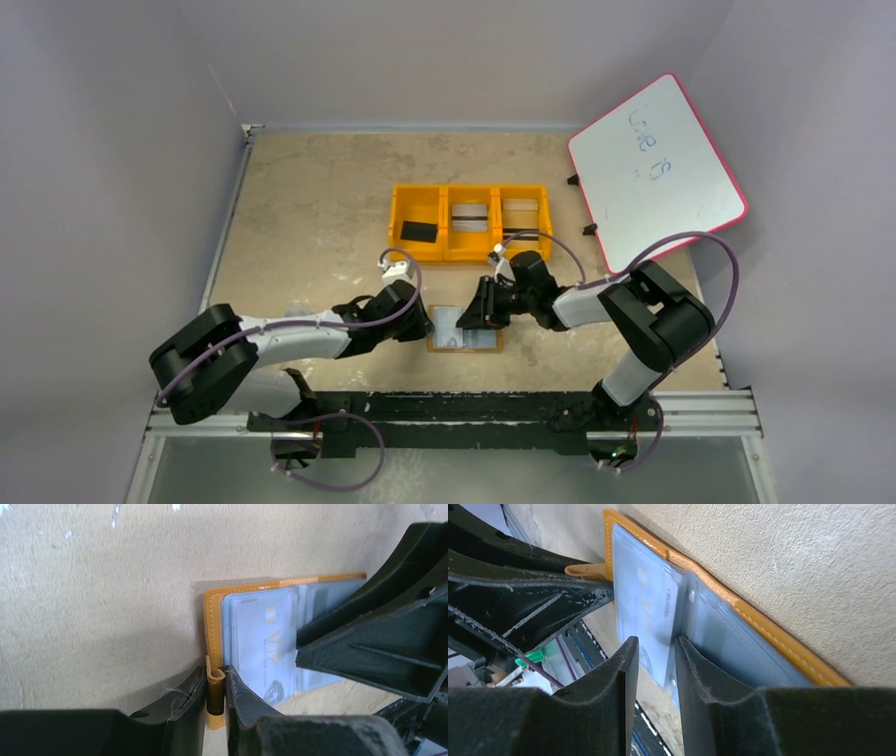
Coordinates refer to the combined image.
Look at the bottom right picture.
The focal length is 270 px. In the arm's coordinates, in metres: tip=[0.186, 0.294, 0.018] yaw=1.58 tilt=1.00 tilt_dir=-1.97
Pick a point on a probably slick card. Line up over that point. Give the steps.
Probably slick card: pixel (647, 603)
Where the gripper would land: (661, 638)
Offset right in the picture: about -0.012 m
Offset up in the picture: about 0.018 m
Picture right, in the arm's axes = (cos(yaw), sin(yaw)) = (cos(1.58), sin(1.58)) = (-0.009, 1.000)
Picture up, in the arm's axes = (-sin(yaw), cos(yaw)) = (-1.000, -0.009)
Move = offset right * picture right + offset up * picture up = -0.012 * (-0.009, 1.000) + 0.018 * (-1.000, -0.009) = (-0.018, -0.012) m
New position = tip + move = (0.186, 0.294) + (-0.018, -0.012) = (0.168, 0.282) m
Length of the move = sqrt((-0.018)^2 + (-0.012)^2) = 0.022 m
Already lined up (within 0.02 m)? 0.022 >= 0.02, so no
